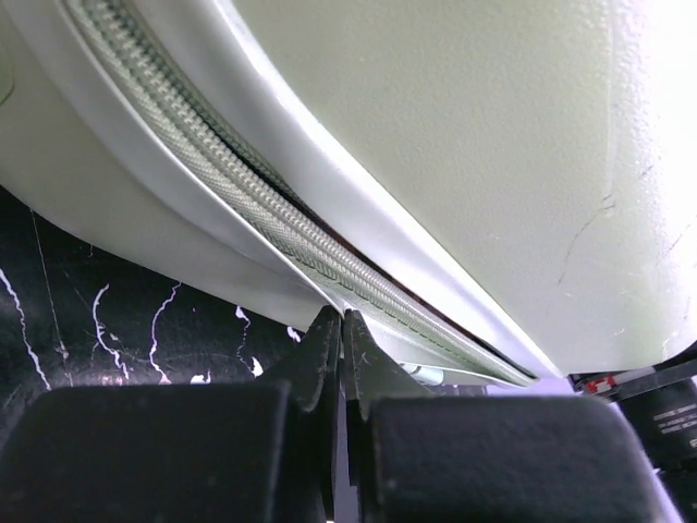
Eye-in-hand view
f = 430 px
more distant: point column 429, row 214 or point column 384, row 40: point column 429, row 214
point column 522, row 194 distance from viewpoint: 12 cm
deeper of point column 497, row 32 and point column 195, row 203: point column 195, row 203
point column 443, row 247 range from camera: 14 cm
